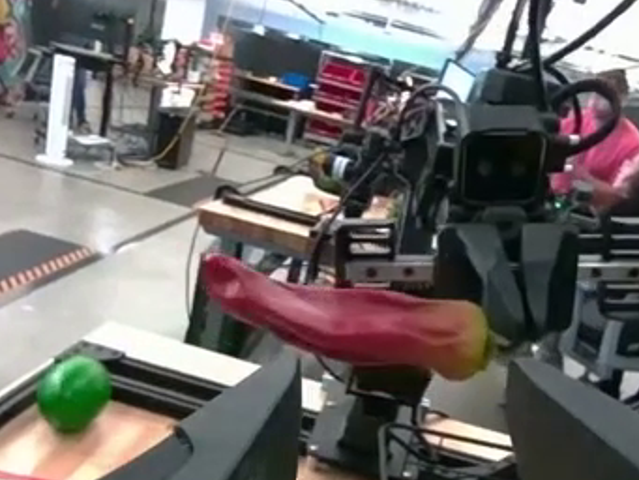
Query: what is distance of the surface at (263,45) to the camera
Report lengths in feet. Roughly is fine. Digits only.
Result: 18
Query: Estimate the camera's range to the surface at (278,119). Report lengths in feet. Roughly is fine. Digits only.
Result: 19
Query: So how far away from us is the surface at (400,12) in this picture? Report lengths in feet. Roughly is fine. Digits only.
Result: 17
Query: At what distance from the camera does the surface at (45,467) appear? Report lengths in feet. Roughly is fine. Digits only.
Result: 2
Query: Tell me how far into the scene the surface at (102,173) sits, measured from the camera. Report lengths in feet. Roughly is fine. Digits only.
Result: 18
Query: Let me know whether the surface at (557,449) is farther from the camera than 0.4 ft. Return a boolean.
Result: false
